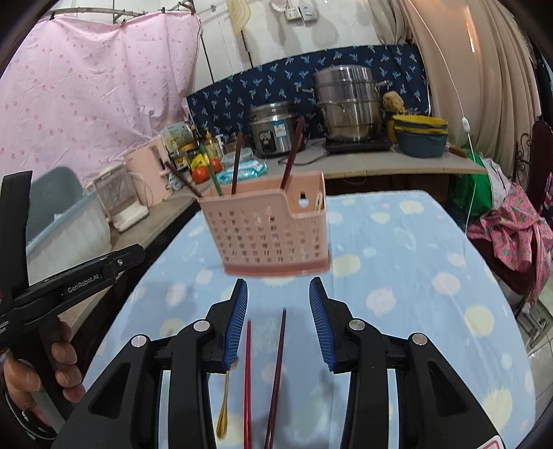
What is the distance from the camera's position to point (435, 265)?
27.3 centimetres

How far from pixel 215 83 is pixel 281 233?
1.232 meters

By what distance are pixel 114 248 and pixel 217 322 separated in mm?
617

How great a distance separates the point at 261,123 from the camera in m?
0.885

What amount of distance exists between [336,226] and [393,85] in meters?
0.980

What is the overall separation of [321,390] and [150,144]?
0.869 meters

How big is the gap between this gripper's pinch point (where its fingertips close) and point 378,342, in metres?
0.074

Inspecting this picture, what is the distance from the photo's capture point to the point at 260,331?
0.263 metres

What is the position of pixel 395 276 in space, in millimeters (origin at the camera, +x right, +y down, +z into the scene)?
(177, 66, 282)

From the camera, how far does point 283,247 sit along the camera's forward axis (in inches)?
12.55

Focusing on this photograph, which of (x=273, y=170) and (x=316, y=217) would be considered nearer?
(x=316, y=217)

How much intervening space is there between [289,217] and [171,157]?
1.006 meters

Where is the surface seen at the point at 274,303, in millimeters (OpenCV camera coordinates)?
(-5, 103, 299)

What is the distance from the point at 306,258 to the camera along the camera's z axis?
327mm

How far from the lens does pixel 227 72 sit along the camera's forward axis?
1071 millimetres

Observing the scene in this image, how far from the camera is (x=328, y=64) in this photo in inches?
33.78

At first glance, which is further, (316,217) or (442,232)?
(442,232)

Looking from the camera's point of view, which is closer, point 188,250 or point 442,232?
point 442,232

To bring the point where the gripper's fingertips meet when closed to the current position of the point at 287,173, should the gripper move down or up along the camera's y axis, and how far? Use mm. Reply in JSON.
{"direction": "up", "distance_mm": 122}

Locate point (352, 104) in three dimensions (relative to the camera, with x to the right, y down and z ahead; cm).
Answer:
(28.3, -48.9, 68.0)

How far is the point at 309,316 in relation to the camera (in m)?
0.268

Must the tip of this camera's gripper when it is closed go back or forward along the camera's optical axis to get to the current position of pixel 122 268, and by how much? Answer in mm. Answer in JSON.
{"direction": "forward", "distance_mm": 19}

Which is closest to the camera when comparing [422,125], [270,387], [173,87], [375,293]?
[270,387]

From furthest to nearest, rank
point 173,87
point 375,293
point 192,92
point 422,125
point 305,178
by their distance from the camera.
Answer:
1. point 192,92
2. point 173,87
3. point 422,125
4. point 305,178
5. point 375,293

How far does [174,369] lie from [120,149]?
105.2 centimetres

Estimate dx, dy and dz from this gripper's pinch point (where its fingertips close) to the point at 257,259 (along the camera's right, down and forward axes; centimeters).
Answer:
(-3.4, 0.8, 21.3)

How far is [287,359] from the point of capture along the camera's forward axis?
8.70 inches
